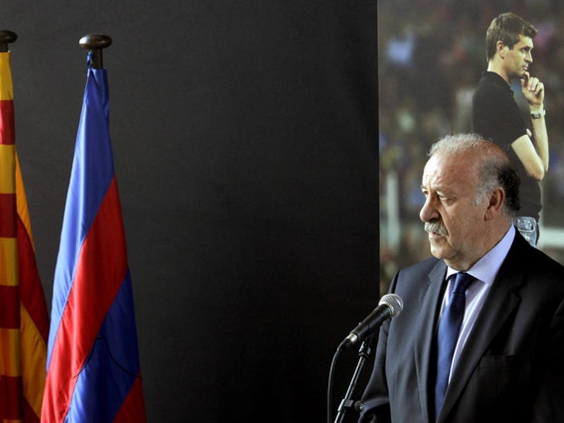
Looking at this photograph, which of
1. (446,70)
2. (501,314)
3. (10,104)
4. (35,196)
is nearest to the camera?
(501,314)

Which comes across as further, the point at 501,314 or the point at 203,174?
the point at 203,174

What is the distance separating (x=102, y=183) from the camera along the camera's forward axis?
607 centimetres

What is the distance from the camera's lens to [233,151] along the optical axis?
669cm

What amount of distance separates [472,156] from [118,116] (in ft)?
10.5

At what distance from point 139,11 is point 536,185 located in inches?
101

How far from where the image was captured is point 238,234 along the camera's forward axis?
22.0ft

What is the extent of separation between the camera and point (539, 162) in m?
5.13

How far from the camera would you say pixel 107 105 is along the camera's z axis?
6.13 m

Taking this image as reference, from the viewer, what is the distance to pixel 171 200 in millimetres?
7079

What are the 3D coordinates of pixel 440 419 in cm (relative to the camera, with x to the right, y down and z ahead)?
(39, 51, 418)

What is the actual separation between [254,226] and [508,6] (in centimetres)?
177

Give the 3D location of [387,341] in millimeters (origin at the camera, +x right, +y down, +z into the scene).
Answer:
(296, 367, 4777)

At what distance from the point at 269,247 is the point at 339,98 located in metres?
0.71

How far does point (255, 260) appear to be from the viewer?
6.62 meters

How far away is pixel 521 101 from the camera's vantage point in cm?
519

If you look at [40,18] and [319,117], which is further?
[40,18]

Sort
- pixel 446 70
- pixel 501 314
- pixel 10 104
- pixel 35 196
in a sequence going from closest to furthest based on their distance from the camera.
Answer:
pixel 501 314 → pixel 446 70 → pixel 10 104 → pixel 35 196

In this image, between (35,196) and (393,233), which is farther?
(35,196)

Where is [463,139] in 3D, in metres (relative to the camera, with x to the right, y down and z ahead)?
(0.47, -0.19, 4.42)

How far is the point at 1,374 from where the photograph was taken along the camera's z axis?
646 centimetres

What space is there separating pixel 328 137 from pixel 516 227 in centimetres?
161

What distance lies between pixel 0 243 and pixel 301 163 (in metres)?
1.19
